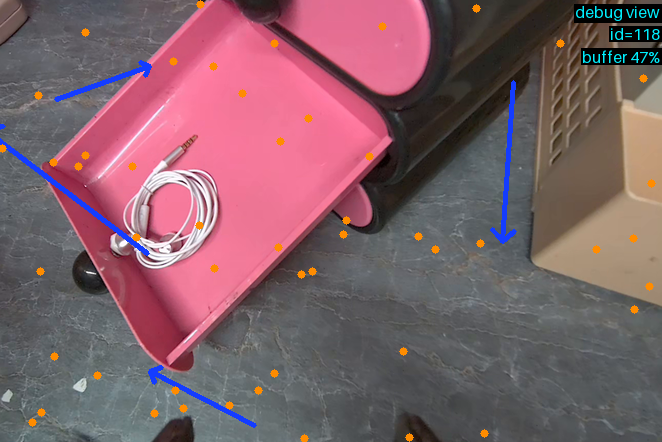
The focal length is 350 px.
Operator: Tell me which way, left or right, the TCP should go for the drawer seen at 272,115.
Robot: Left!
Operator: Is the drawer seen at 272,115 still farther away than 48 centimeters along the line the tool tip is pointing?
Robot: Nope
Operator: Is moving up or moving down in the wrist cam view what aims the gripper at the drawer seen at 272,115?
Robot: Shift up.
